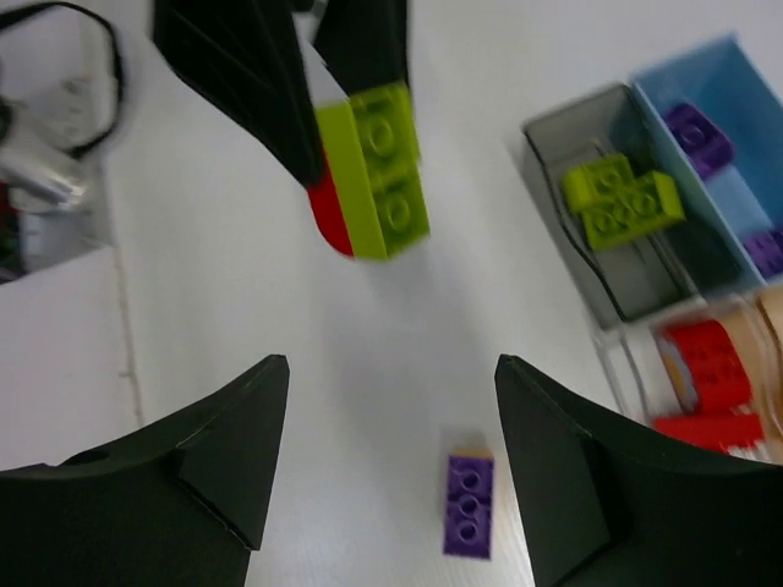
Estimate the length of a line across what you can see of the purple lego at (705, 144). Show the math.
Physical span: about 5.7 cm
Edge pixels: (679, 104), (721, 169)
Span in the image = sqrt((721 - 679)^2 + (169 - 104)^2) = 77 px
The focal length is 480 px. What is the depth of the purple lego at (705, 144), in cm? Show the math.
Depth = focal length * physical span / span in the image = 480 * 5.7 / 77 = 35.5 cm
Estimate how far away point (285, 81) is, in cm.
16.9
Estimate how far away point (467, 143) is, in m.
0.420
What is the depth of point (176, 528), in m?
0.075
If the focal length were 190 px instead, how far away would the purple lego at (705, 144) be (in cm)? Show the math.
Depth = focal length * physical span / span in the image = 190 * 5.7 / 77 = 14.1 cm
